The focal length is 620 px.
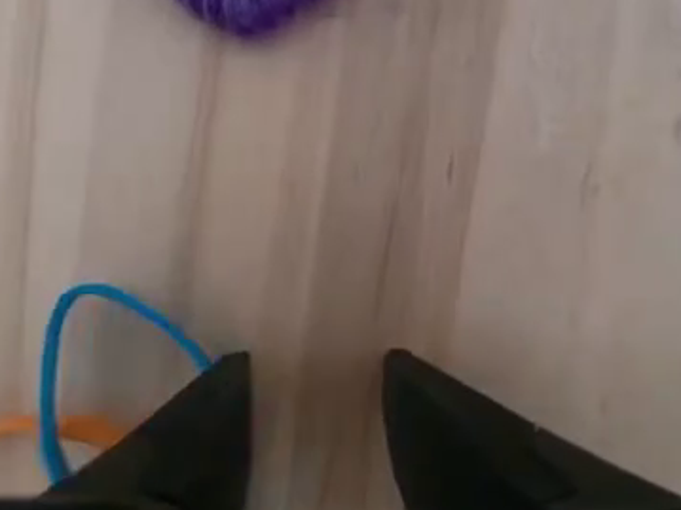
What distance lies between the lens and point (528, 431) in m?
0.076

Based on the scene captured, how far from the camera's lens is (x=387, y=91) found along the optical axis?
103 millimetres

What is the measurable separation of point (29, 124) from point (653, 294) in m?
0.108

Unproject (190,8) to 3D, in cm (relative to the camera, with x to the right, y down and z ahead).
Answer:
(-2.6, -4.2, 10.3)

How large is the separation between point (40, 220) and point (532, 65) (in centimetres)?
8.7

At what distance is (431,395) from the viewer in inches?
3.40

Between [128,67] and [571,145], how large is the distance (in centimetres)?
7.5

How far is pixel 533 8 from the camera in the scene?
10.3 cm

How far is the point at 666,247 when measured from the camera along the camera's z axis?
0.101 m

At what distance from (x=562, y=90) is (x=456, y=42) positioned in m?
0.018

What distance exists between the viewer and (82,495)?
0.187ft

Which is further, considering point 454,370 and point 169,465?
point 454,370

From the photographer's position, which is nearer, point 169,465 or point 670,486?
point 169,465

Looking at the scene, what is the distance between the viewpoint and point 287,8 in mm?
101

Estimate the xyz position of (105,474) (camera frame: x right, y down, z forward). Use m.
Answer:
(-0.025, 0.023, 0.061)

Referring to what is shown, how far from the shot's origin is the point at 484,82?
10.3 centimetres

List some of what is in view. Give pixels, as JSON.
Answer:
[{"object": "thin blue band", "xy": [110, 336]}]
